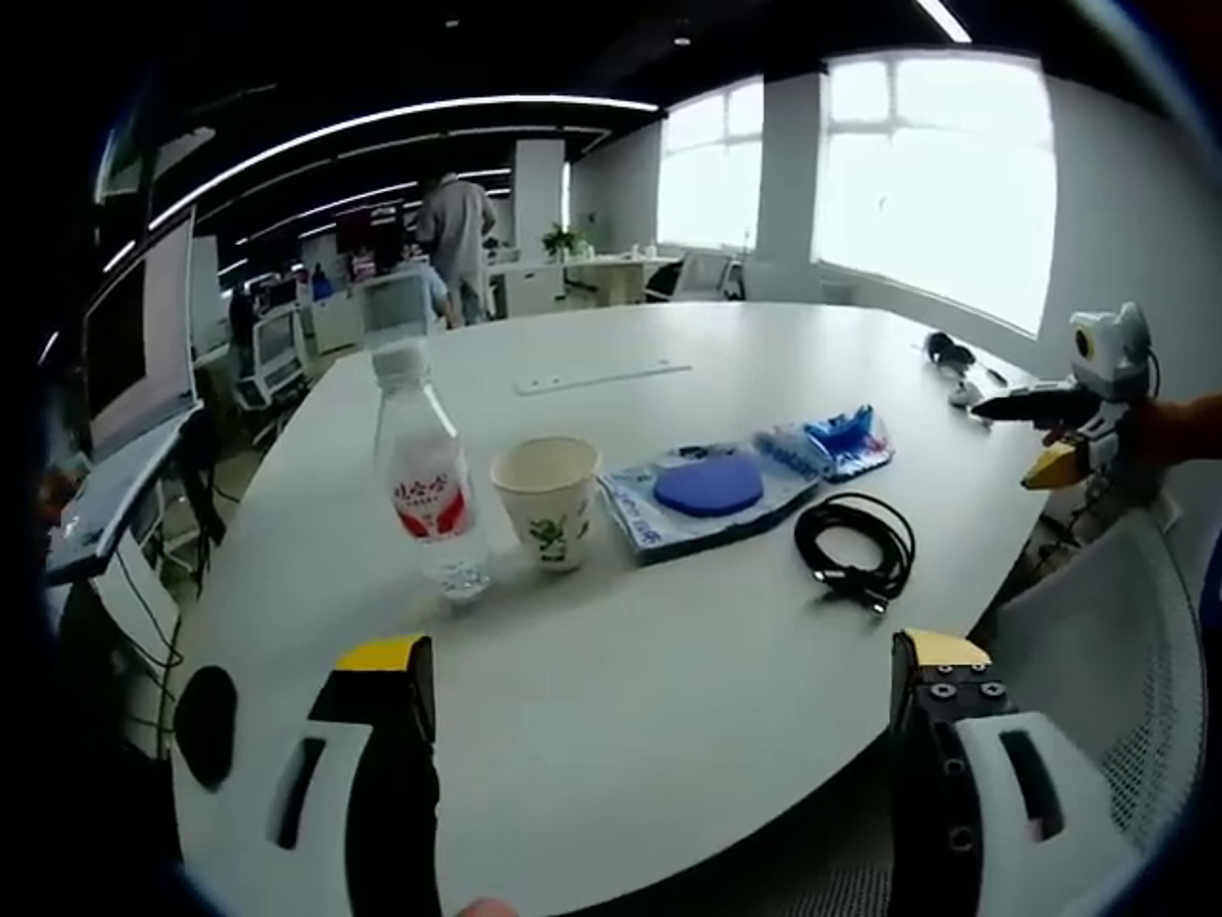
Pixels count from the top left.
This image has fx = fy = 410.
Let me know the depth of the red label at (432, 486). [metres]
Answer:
roughly 0.206 metres
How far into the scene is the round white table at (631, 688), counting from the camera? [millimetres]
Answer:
roughly 210 millimetres
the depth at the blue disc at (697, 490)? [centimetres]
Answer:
roughly 36.1 centimetres
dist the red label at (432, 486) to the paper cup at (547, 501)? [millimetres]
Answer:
roughly 71 millimetres
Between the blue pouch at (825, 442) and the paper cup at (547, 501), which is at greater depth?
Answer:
the blue pouch
